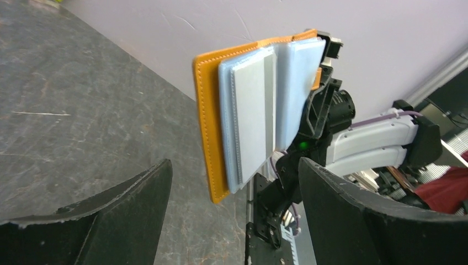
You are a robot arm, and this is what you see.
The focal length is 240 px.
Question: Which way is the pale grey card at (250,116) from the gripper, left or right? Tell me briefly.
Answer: Pretty sure it's right.

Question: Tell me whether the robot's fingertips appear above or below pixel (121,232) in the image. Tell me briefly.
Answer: The robot's fingertips appear above pixel (121,232) in the image.

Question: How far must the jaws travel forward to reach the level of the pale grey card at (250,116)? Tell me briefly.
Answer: I'd say 0.033m.

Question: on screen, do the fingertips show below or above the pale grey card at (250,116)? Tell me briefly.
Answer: The fingertips appear below the pale grey card at (250,116) in the photo.

